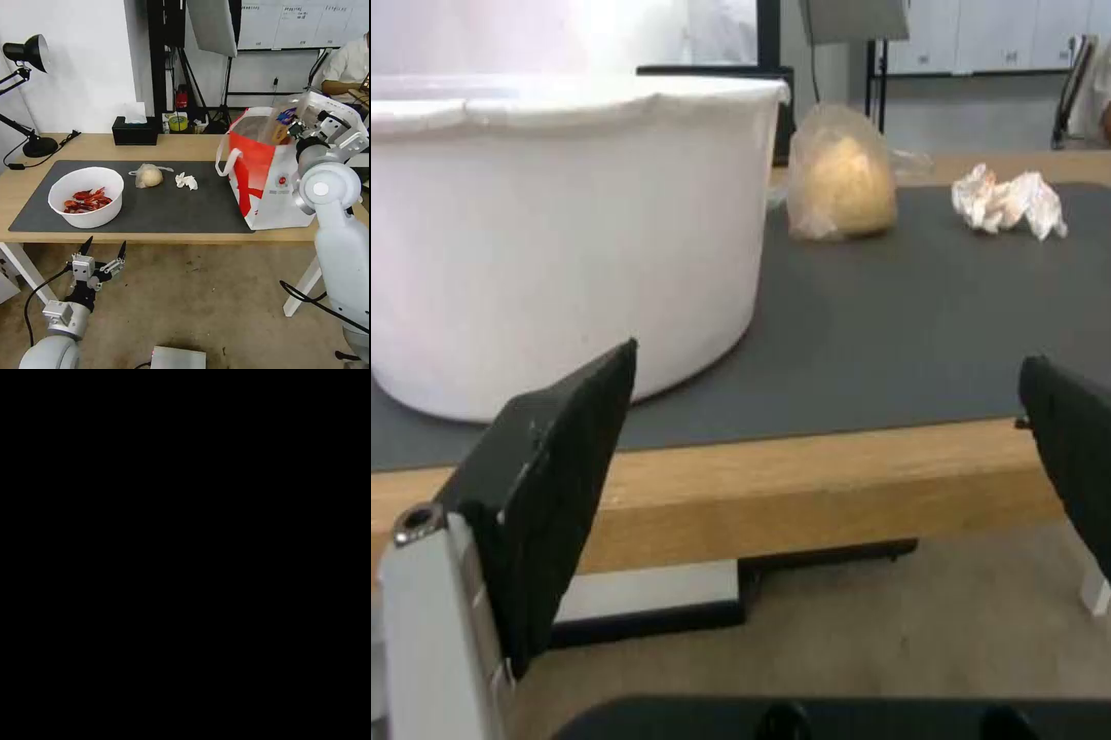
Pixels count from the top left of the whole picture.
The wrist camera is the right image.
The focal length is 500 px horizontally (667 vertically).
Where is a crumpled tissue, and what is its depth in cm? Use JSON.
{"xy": [1009, 200], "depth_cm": 42.1}
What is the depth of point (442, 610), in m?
0.063
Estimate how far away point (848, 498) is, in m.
0.187
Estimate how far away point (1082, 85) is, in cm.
208.6
